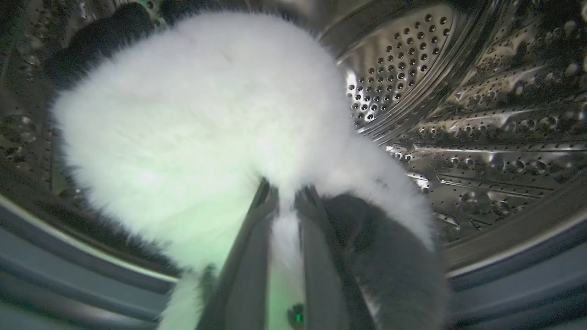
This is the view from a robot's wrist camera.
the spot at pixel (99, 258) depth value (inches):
5
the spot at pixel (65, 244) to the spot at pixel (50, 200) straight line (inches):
1
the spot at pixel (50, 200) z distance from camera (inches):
5
